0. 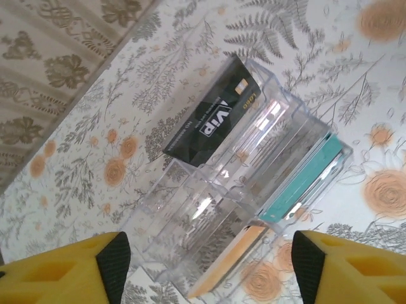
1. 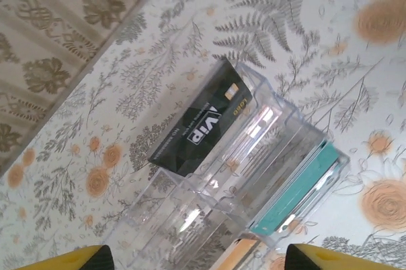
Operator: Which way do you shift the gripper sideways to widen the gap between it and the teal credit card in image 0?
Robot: left
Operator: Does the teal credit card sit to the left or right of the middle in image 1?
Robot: right
